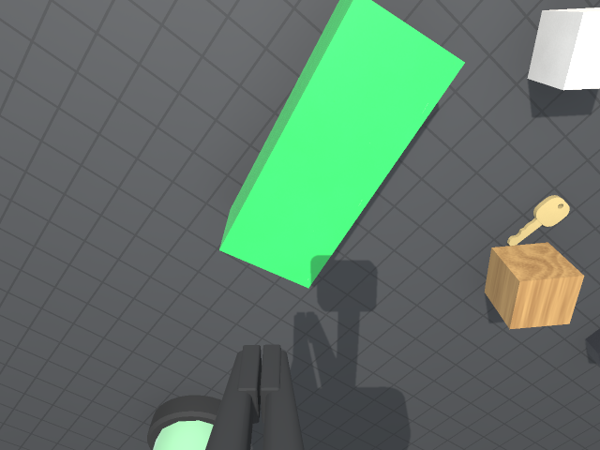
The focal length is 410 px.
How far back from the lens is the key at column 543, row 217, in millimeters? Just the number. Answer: 292
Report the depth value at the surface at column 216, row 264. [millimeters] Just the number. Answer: 309
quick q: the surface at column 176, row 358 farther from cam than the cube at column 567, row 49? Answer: Yep.
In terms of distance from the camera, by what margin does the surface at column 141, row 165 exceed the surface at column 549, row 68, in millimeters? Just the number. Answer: 42
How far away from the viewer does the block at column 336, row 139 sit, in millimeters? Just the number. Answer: 209
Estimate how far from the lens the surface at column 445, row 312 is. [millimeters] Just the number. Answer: 338
